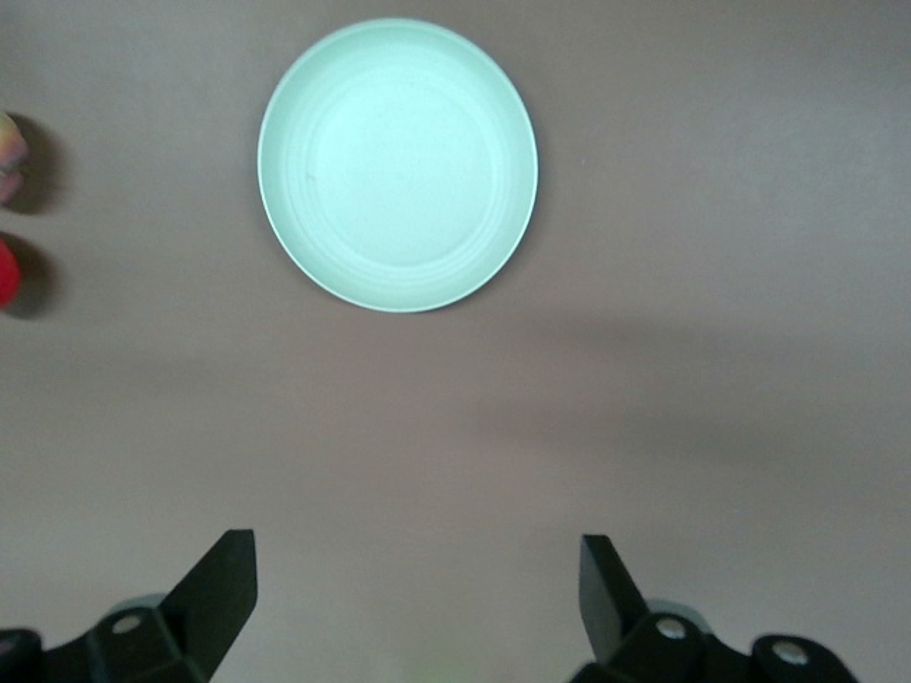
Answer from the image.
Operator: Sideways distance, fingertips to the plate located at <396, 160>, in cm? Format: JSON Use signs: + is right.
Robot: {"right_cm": -3.8}
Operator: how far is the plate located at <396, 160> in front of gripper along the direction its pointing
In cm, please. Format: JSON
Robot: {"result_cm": 31.6}
